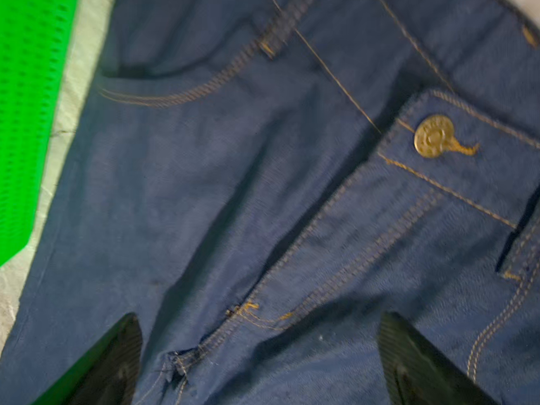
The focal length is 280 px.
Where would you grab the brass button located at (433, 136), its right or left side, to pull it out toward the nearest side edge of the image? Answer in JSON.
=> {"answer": "right"}
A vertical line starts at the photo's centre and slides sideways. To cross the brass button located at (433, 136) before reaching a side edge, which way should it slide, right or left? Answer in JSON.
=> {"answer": "right"}
